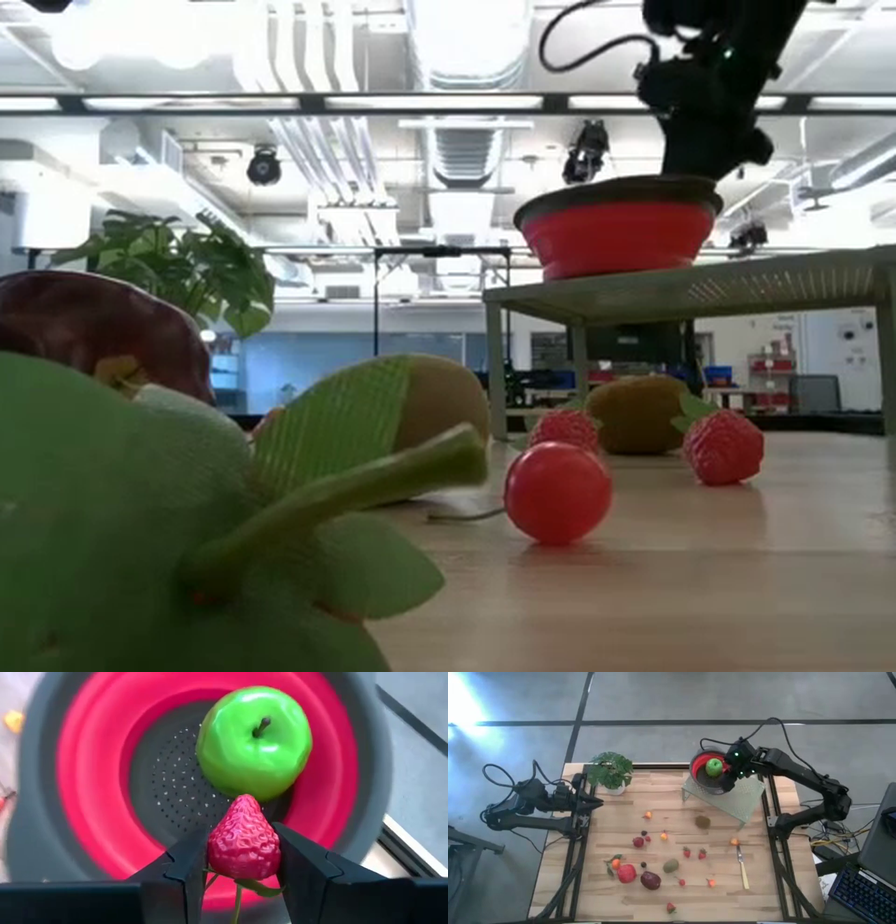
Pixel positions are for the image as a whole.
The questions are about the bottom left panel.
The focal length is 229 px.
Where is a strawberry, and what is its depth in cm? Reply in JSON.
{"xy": [244, 847], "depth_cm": 8.5}
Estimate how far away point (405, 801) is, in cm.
120.6
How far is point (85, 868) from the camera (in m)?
0.111
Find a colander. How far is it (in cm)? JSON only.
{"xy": [91, 784], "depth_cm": 14.7}
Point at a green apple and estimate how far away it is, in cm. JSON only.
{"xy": [254, 742], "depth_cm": 13.1}
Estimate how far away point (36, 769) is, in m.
0.117
